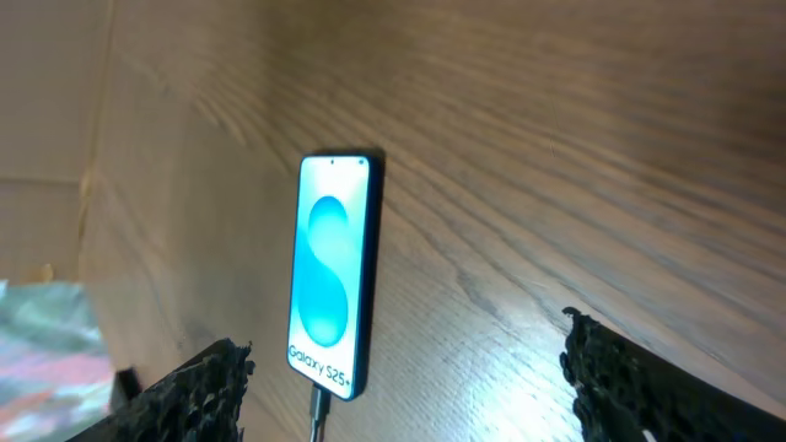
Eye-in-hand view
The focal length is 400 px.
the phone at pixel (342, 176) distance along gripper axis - 17.6 centimeters.
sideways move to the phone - 3.2 centimeters to the left.
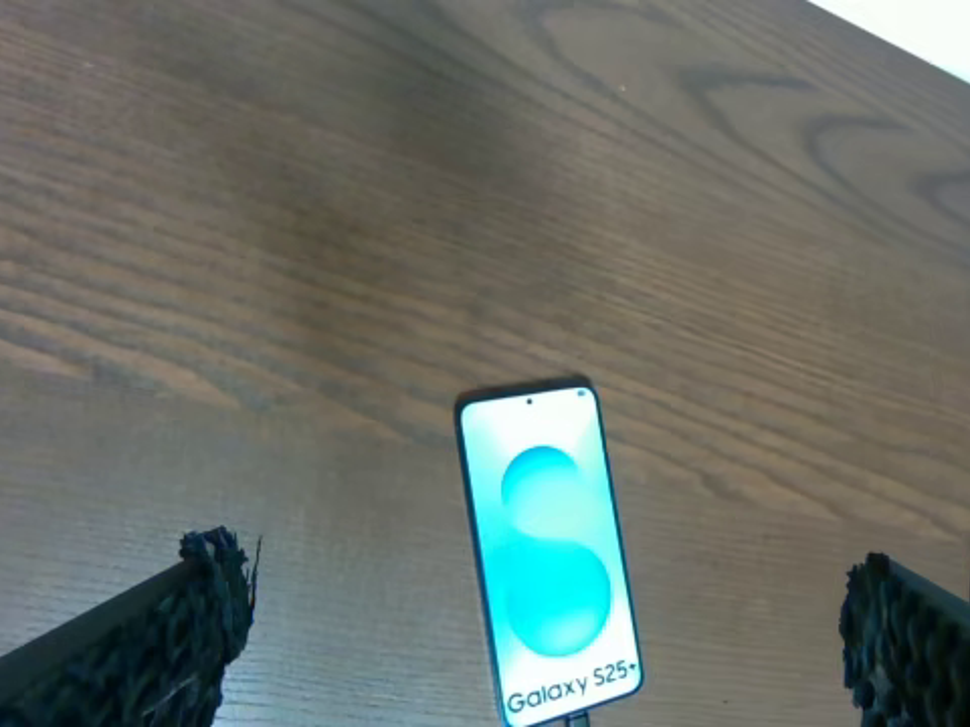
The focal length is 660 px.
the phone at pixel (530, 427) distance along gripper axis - 20.9 centimeters.
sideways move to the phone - 0.8 centimeters to the left.
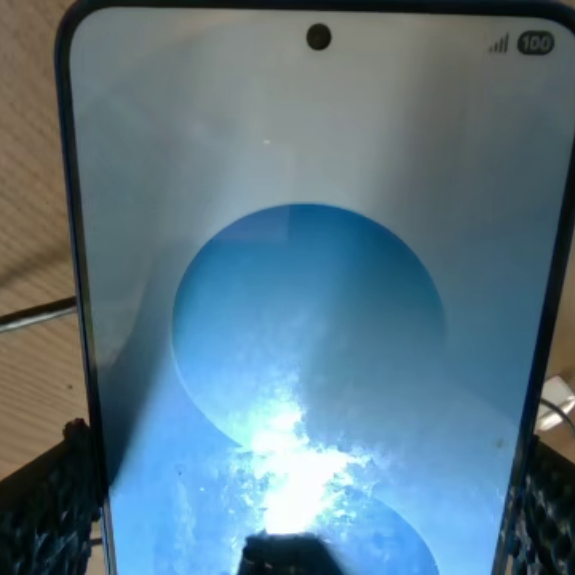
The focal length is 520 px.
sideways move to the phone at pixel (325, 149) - 0.4 centimeters to the right.
